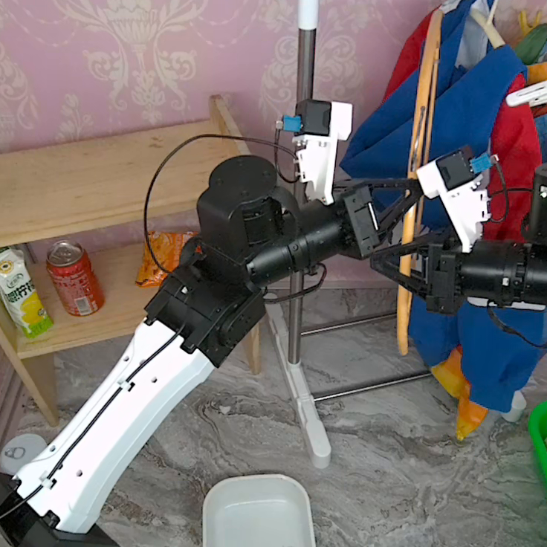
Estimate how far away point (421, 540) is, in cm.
87.8
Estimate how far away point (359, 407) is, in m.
1.035
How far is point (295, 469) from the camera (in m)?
0.954
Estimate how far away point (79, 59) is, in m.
0.882
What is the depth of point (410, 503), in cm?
91.6
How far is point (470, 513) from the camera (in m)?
0.907
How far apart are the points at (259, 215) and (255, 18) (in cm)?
55.1
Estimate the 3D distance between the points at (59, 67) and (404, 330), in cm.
70.5
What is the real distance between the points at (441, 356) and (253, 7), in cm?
60.9
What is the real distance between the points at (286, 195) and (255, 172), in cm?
3.4
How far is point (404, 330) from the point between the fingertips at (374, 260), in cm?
9.0
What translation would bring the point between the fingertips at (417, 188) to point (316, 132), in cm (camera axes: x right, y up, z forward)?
-10.6, 3.5, -5.8
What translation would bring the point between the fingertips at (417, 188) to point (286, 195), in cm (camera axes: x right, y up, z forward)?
-13.5, -3.8, -11.8
